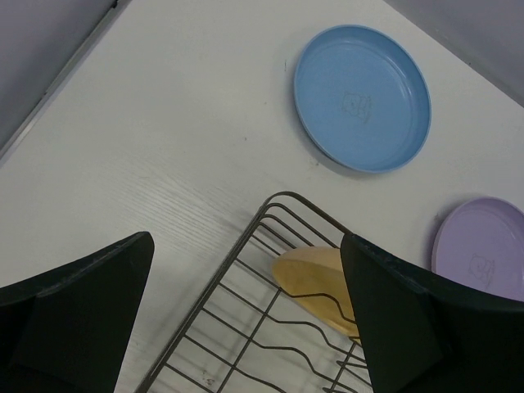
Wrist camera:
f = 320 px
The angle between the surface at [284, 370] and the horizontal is 1 deg.
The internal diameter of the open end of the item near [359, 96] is 18 centimeters.
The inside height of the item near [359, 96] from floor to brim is 2 centimeters.
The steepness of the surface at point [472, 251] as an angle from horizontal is 2 deg.
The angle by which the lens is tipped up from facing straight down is 19 deg.
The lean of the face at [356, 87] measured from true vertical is 88 deg.
